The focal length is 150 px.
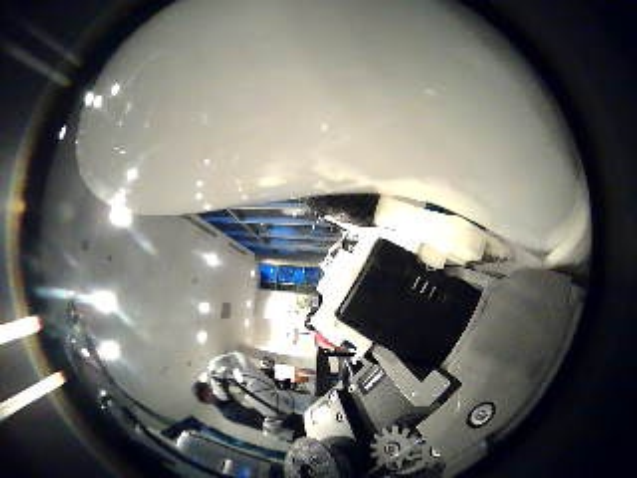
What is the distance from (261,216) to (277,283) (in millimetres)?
3939

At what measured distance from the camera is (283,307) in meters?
6.114

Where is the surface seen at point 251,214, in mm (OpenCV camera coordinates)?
(-1881, -618, 4069)

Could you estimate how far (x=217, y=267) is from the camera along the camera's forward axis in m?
4.256

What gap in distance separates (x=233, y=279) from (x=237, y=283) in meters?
0.286

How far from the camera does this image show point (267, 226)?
5.367m

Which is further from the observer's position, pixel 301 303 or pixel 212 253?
pixel 301 303

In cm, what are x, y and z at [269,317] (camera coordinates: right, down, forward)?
(-206.0, 352.6, 581.0)

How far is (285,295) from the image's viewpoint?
646.8 centimetres

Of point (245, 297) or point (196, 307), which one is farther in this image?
point (245, 297)

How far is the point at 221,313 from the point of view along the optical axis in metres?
4.024

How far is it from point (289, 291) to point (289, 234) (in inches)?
113.82

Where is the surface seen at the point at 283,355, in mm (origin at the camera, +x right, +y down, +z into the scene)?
(-1338, 4719, 4848)

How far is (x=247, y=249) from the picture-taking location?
6147 mm

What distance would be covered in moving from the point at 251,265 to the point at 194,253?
318.6cm

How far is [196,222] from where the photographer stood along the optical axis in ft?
11.332

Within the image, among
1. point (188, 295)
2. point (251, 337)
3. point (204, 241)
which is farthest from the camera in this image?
point (251, 337)

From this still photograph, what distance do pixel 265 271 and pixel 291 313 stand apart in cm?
230.3

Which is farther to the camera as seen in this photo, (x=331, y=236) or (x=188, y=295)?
(x=331, y=236)

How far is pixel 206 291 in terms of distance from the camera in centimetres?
356.8

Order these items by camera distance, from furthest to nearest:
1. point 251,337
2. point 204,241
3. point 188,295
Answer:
point 251,337, point 204,241, point 188,295

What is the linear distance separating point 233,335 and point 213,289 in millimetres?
1953

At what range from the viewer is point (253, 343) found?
5043 millimetres
